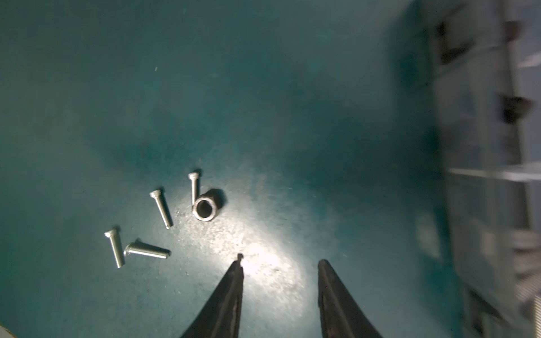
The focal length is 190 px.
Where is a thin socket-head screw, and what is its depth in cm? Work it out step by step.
Pixel: (156, 194)
Endpoints: (154, 190), (171, 225)
Size in the image = √((171 - 154)² + (225 - 190)²) = 39 px
Real size ≈ 3.5 cm
Depth = focal length × real size / size in the image = 190 × 3.5 / 39 = 17.1 cm
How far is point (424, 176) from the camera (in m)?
0.16
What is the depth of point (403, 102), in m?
0.16
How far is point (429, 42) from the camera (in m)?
0.16
